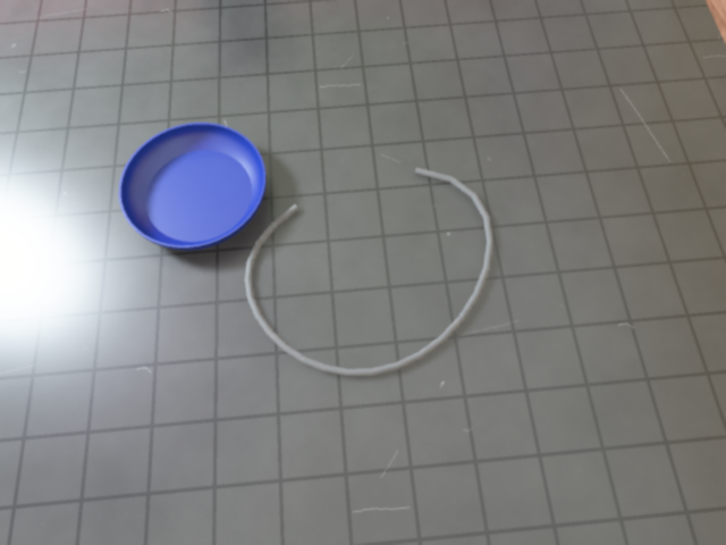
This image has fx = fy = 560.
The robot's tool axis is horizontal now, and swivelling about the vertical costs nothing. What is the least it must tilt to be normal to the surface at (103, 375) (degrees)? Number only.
90
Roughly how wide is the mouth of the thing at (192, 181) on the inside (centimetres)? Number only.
9.9
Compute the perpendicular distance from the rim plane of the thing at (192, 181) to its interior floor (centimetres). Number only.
1.6
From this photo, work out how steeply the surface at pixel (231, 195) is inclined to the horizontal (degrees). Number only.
0
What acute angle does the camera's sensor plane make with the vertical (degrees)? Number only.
67
